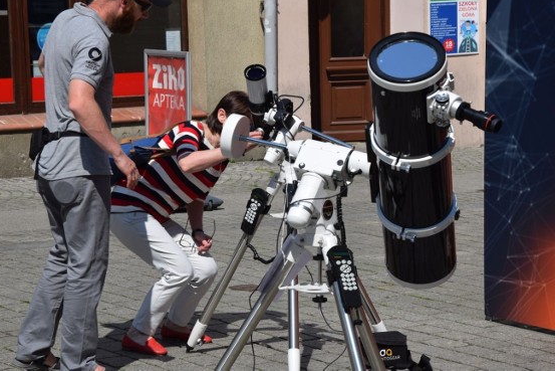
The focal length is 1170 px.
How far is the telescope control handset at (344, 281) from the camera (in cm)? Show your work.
Endpoints: (337, 245), (348, 312)
Physical size ≈ 25.8 cm
Size in the image = √((348 - 337)² + (312 - 245)²) = 68 px
Depth = focal length × physical size / size in the image = 1170 × 25.8 / 68 = 443.9 cm
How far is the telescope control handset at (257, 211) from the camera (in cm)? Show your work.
Endpoints: (264, 190), (246, 235)
Physical size ≈ 22.4 cm
Size in the image = √((264 - 246)² + (235 - 190)²) = 48 px
Depth = focal length × physical size / size in the image = 1170 × 22.4 / 48 = 546.0 cm
